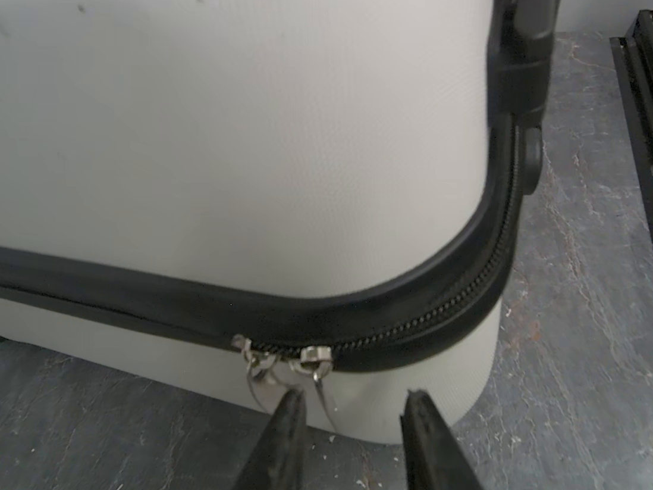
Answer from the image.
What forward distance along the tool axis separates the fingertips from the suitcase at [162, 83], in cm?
1.3 cm

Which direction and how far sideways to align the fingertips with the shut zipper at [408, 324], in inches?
right by 0.5 in

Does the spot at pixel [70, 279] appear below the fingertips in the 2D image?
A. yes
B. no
B

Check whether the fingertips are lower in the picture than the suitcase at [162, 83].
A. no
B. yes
B

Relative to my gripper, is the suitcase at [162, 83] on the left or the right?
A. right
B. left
B

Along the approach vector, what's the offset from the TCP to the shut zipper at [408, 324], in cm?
1.8 cm

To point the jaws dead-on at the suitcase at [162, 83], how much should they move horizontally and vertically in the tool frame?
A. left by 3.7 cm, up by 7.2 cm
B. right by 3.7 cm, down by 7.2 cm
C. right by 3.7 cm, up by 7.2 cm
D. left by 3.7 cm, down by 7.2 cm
A

